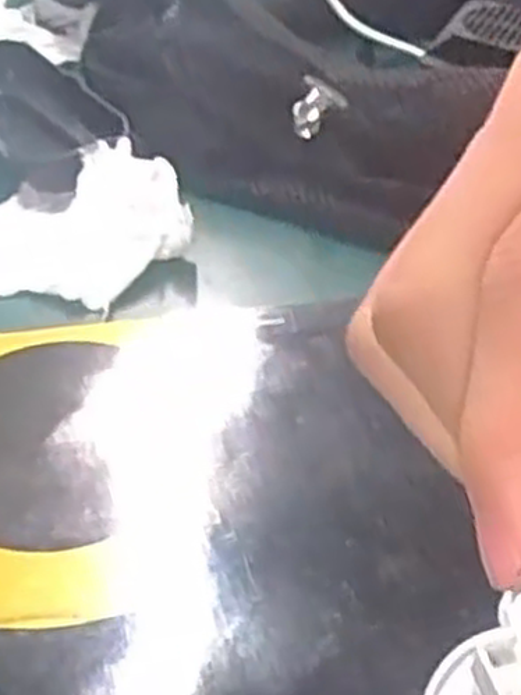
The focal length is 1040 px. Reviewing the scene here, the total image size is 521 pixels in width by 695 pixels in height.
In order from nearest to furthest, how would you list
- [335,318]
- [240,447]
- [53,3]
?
[240,447] < [335,318] < [53,3]

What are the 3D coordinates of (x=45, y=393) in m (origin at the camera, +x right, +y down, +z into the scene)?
(-0.077, 0.017, 0.373)

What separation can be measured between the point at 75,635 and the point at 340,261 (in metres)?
0.200

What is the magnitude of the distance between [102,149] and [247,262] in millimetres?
74

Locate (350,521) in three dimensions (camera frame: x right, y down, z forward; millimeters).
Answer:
(30, 57, 336)

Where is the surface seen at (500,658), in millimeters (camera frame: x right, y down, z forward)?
(55, 71, 231)

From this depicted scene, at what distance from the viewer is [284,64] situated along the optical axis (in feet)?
1.473

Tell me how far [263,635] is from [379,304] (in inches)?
6.98

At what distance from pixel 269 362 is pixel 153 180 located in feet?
0.331

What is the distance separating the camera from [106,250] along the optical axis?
42.1 centimetres

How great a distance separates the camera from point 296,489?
0.347 metres

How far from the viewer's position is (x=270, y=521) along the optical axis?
33.6cm

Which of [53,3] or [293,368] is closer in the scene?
[293,368]

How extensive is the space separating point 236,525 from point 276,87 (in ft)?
0.668

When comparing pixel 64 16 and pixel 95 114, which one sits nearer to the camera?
pixel 95 114

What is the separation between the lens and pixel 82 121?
48.8 centimetres

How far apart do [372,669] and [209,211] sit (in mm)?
236

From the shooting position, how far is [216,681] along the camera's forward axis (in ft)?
0.951

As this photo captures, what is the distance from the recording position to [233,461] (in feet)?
1.156

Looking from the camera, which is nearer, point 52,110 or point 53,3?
point 52,110

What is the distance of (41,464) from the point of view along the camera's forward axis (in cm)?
34.8

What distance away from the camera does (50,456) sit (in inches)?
13.81

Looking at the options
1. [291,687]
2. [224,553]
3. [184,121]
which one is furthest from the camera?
[184,121]
